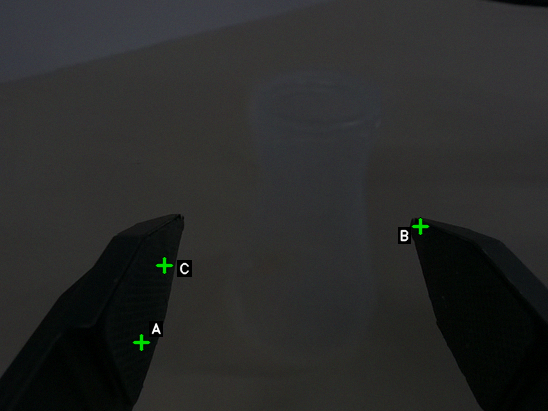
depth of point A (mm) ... 70
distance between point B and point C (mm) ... 70
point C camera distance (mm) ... 84
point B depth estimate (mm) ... 95
